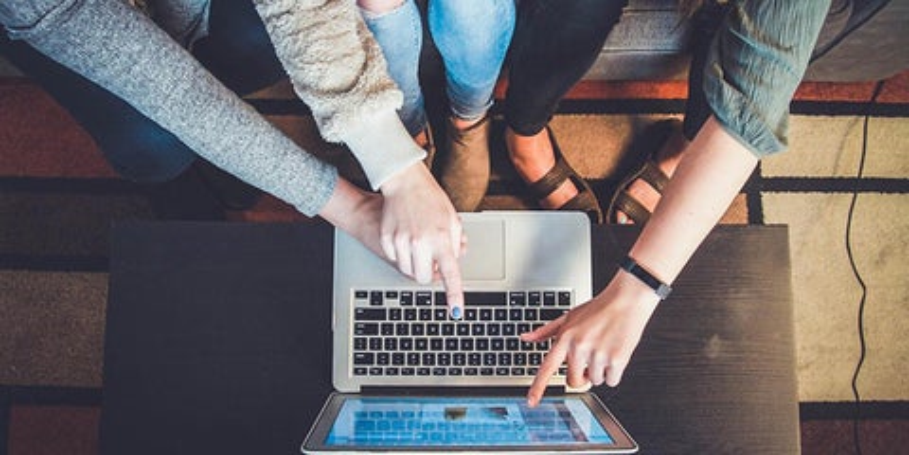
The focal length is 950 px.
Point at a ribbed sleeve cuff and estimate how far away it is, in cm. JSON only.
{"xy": [383, 146], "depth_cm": 102.4}
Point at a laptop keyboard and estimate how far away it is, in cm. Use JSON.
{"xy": [449, 340], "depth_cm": 107.2}
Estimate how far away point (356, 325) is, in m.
1.071
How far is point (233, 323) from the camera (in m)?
1.089
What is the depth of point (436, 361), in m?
1.071
